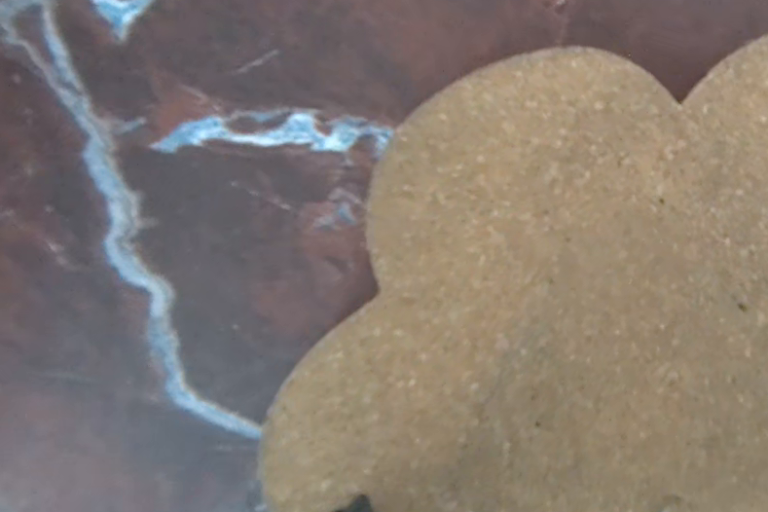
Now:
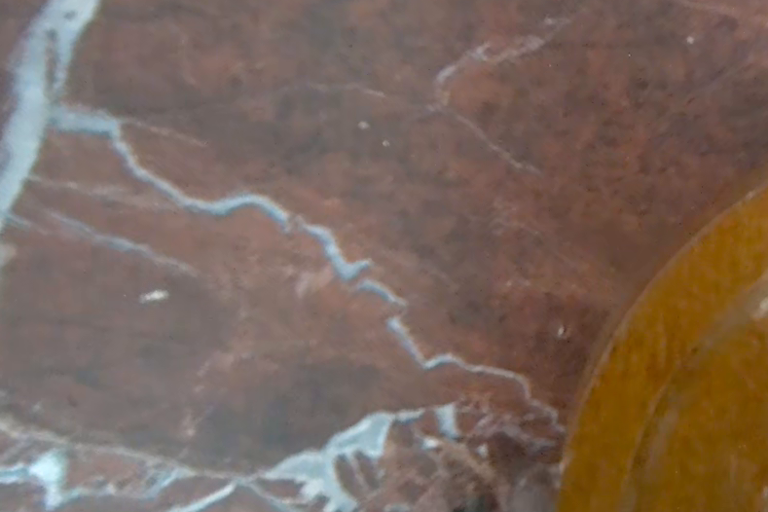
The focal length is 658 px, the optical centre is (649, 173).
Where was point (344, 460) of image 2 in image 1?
out of view
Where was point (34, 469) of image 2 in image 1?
out of view
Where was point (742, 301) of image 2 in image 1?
out of view
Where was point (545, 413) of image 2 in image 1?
out of view
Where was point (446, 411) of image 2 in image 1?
out of view
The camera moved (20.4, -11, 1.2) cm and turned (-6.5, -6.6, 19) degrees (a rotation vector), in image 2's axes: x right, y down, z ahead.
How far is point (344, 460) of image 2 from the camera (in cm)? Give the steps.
In image 1: out of view, so can't triangulate
Depth ≈ 9.7 cm
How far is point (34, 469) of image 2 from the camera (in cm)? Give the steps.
In image 1: out of view, so can't triangulate
Depth ≈ 9.5 cm
